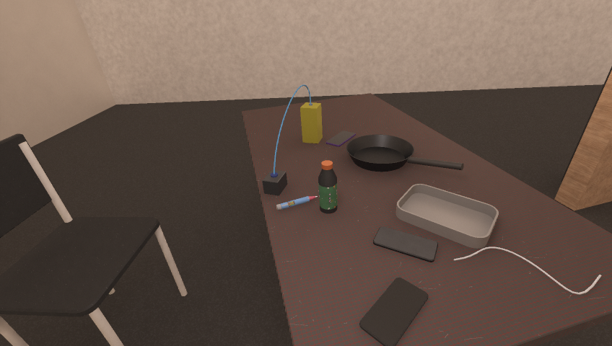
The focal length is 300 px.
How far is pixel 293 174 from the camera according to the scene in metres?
1.039

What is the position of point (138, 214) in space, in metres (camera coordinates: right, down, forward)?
(-1.150, 0.285, 2.035)

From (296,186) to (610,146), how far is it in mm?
1762

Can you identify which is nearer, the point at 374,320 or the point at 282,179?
the point at 374,320

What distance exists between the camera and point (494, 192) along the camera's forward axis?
2.871ft

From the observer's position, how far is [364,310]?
57.7 cm

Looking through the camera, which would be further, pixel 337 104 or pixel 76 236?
pixel 337 104

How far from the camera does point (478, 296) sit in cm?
58.7

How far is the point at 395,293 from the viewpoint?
597 millimetres

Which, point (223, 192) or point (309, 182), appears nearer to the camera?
point (309, 182)

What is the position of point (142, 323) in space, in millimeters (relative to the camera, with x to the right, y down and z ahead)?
(-731, 672, 1326)

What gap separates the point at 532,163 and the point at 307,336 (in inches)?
97.43

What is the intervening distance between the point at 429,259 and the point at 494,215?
0.248 metres

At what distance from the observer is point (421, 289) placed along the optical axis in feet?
1.969

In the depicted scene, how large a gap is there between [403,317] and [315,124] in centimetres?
81.1

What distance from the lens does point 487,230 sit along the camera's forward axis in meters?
0.739

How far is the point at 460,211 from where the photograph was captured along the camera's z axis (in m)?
0.807

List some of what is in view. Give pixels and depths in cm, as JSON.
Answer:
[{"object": "bottle", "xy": [328, 188], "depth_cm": 79.7}, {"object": "phone", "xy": [393, 312], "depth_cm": 56.1}]
